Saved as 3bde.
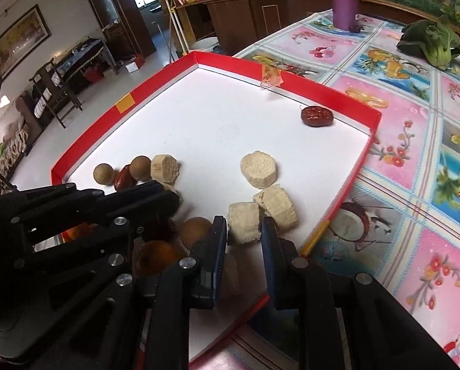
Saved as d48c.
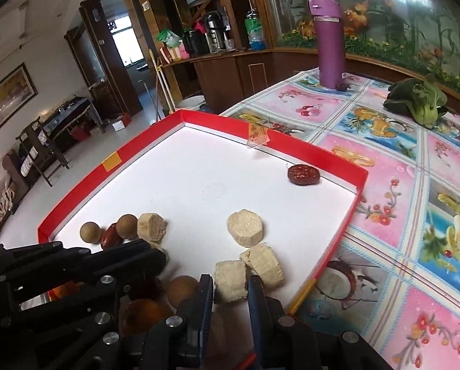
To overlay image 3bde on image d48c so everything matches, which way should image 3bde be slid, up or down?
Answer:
down
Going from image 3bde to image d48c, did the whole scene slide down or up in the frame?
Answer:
down
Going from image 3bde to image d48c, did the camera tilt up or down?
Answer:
up
